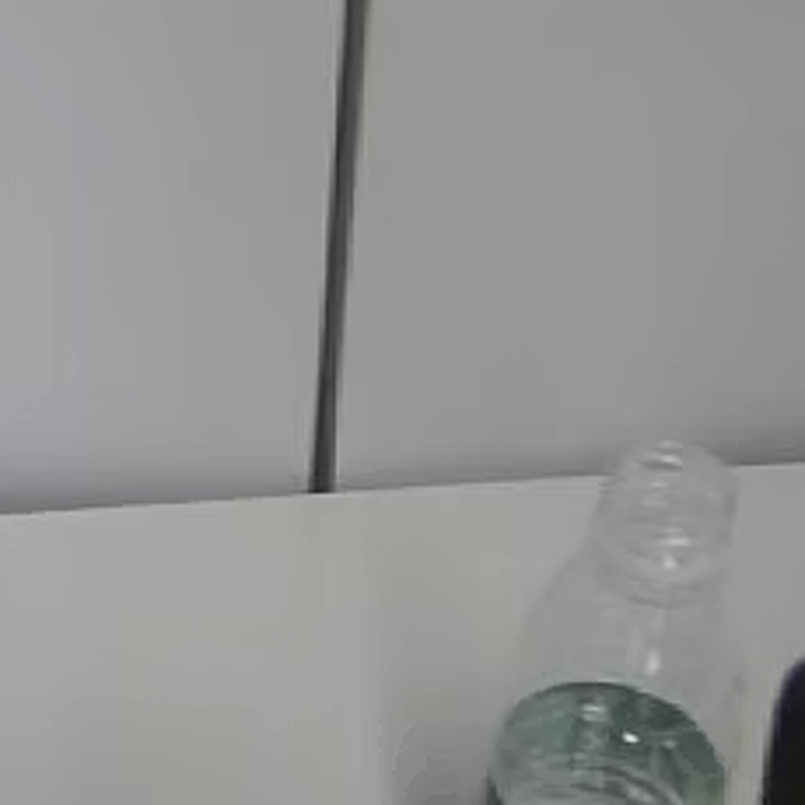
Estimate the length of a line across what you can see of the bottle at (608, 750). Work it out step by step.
True size ~ 5.2 cm
Endpoints: (500, 726), (722, 776)
Size in pixels = sqrt((722 - 500)**2 + (776 - 726)**2) = 228 px
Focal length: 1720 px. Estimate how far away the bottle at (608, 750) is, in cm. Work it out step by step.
Depth = focal length * true size / size in pixels = 1720 * 5.2 / 228 = 39.2 cm
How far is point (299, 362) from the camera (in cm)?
62.3
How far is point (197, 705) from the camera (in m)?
0.547
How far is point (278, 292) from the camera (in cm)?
60.6
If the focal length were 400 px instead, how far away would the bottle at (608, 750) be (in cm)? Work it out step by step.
Depth = focal length * true size / size in pixels = 400 * 5.2 / 228 = 9.1 cm
